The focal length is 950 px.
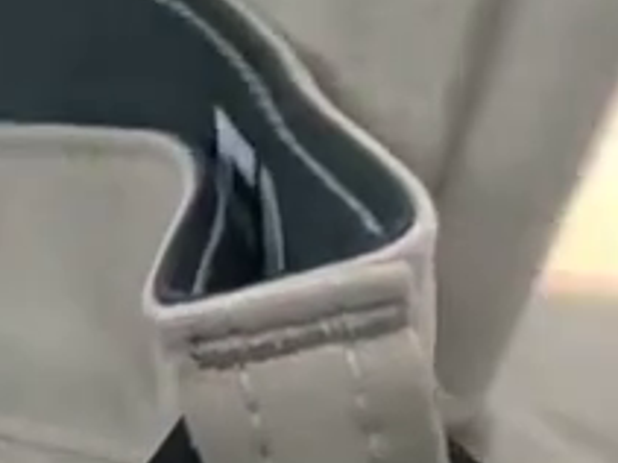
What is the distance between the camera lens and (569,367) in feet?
1.179

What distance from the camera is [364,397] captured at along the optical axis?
6.6cm

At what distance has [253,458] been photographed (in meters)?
0.064

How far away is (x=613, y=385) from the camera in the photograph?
1.159ft

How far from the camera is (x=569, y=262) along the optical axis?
40.2 centimetres
